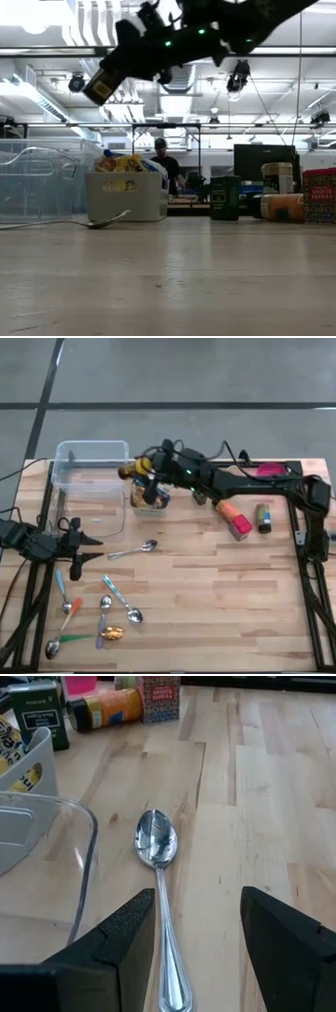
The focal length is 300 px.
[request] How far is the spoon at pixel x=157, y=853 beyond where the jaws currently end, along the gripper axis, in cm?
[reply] 14.9 cm.
